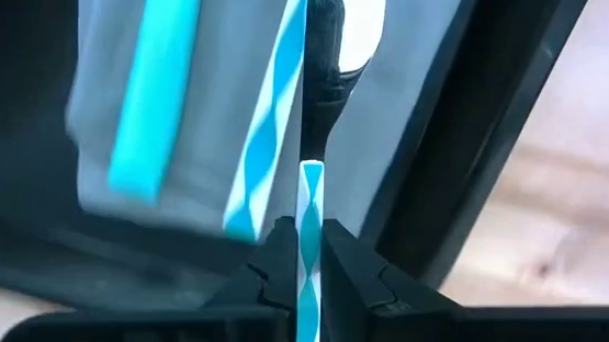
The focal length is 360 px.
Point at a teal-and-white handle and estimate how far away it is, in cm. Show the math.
Location: (247, 202)
Opposite edges: (255, 106), (288, 114)
Size in the image = sqrt((288 - 255)**2 + (114 - 106)**2) = 34 px
True size ~ 1.2 cm
Depth = focal length * true size / size in the image = 360 * 1.2 / 34 = 12.7 cm
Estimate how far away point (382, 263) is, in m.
0.076
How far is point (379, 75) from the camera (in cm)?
12.5
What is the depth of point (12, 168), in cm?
15.5
